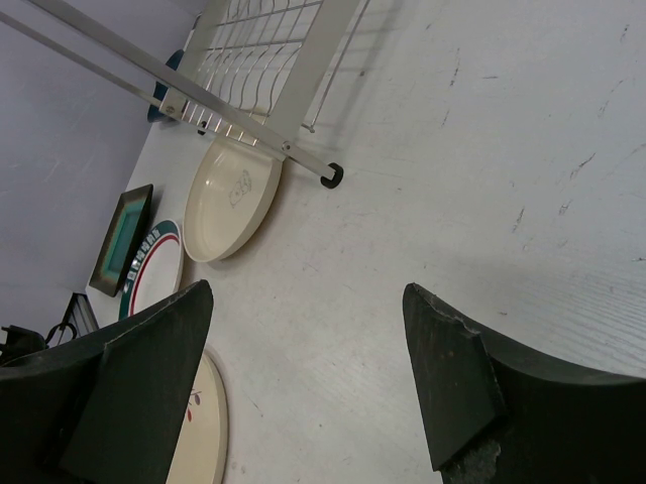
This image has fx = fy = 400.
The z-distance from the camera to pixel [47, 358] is 3 inches.
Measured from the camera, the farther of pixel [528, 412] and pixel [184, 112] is pixel [184, 112].
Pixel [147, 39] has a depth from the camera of 36 inches.
